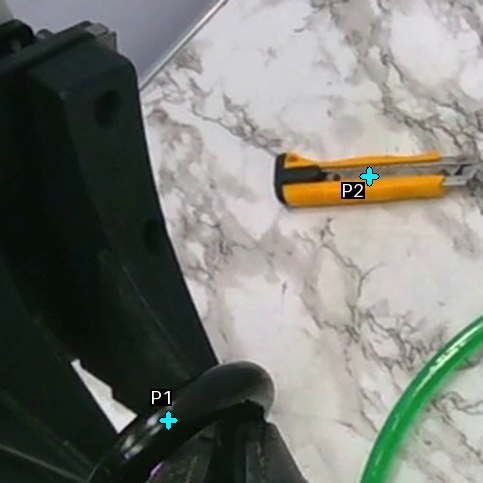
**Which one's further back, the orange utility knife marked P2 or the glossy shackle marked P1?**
The orange utility knife

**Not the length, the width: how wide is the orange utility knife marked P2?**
About 3.1 centimetres

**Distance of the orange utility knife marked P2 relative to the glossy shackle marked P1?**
About 38.5 centimetres

